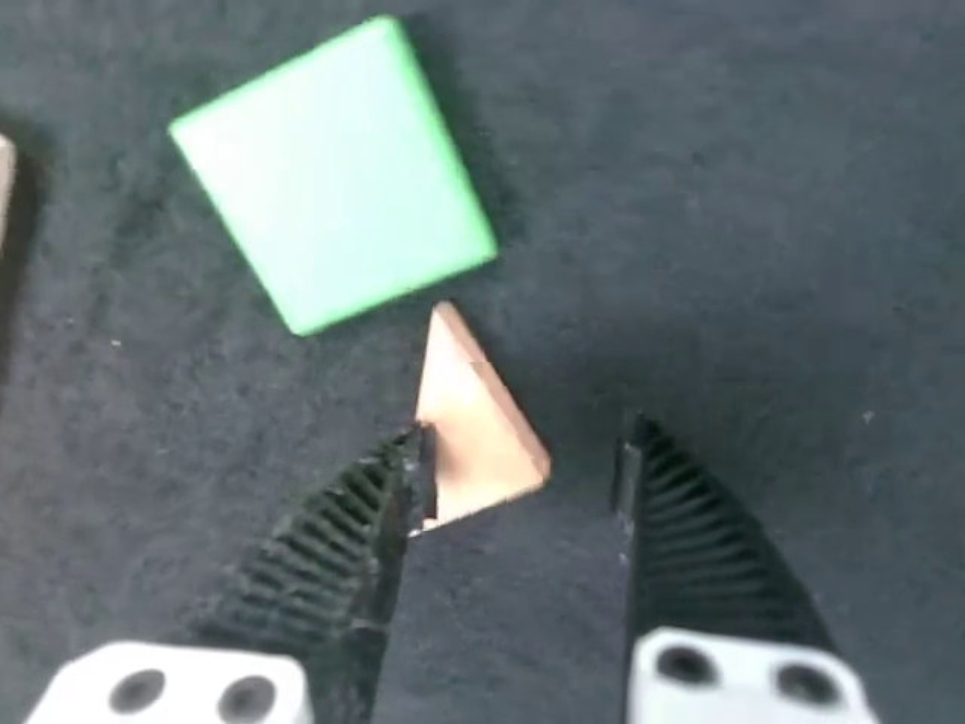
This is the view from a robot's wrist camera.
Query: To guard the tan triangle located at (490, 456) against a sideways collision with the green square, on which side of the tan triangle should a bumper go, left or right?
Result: Left.
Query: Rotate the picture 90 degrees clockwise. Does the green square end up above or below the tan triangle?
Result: Above.
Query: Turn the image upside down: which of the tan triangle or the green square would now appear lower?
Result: The green square.
